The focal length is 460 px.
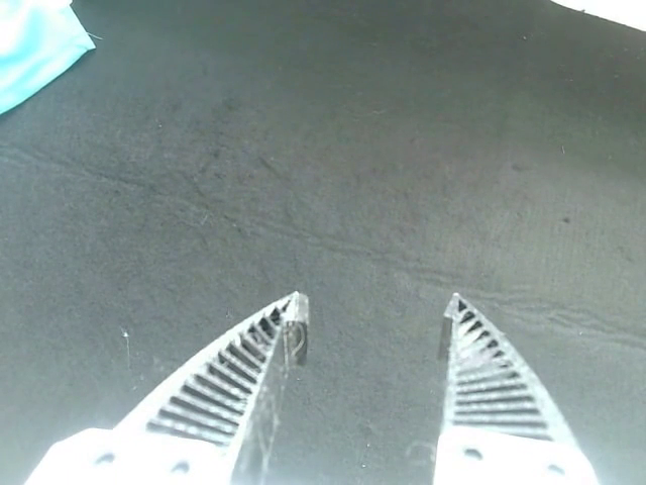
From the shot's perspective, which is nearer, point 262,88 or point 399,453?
point 399,453

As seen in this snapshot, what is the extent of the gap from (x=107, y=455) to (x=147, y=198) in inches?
11.83

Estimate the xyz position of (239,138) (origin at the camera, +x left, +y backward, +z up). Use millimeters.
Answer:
(64, -375, 79)

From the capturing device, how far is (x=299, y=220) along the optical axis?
1.164ft

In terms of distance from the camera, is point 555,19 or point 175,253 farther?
point 555,19

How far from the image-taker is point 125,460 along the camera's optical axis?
76 millimetres

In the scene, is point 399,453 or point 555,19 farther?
point 555,19

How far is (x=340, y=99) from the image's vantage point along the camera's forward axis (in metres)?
0.39

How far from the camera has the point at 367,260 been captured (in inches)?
13.68

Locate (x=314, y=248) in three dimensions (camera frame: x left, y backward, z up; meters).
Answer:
(0.003, -0.348, -0.009)

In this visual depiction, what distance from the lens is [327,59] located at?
40.5cm

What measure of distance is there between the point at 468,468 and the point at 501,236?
31.1cm

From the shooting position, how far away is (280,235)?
350 mm

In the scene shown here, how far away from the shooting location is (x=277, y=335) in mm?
114

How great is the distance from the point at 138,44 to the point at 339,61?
0.17 m

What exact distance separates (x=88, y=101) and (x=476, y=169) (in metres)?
0.32

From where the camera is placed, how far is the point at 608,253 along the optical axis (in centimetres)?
36.1

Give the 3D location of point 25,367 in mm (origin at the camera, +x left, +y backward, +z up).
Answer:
(196, -309, -88)

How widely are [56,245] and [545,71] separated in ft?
1.42

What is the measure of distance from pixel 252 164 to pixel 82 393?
0.20 meters

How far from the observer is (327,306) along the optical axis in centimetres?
33.4
